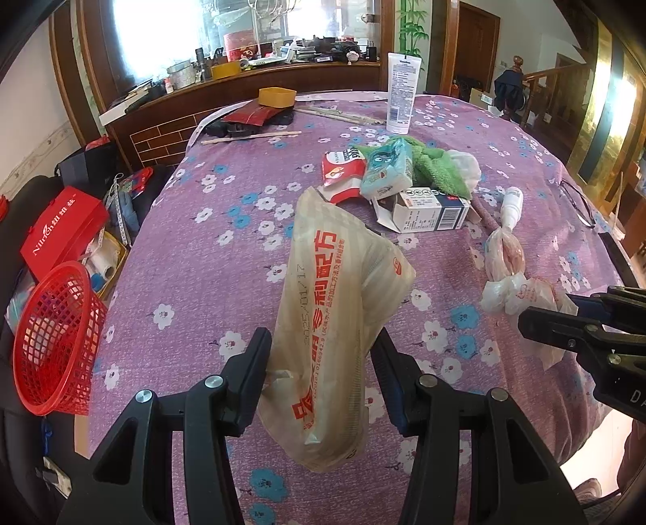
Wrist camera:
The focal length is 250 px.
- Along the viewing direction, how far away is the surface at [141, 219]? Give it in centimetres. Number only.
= 72.3
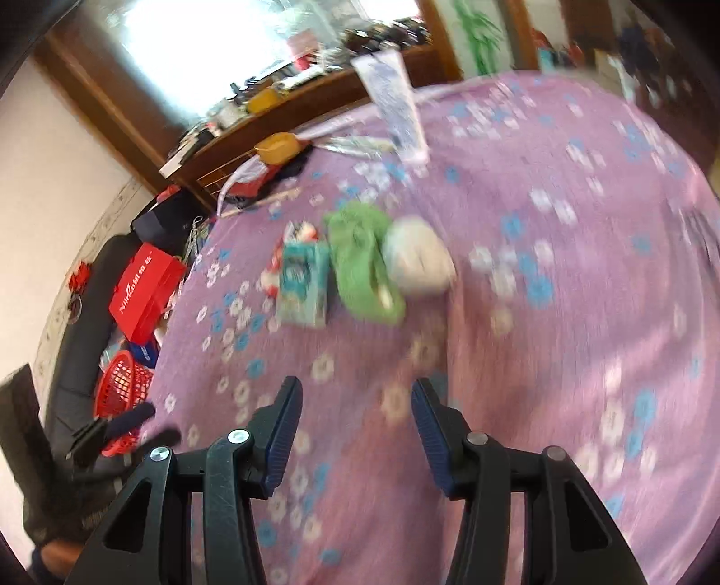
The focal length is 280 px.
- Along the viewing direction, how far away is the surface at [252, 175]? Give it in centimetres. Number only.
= 43.6
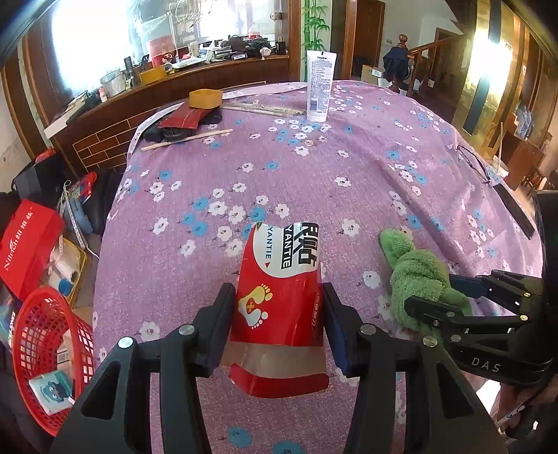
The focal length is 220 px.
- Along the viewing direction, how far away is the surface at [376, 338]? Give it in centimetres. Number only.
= 6.8
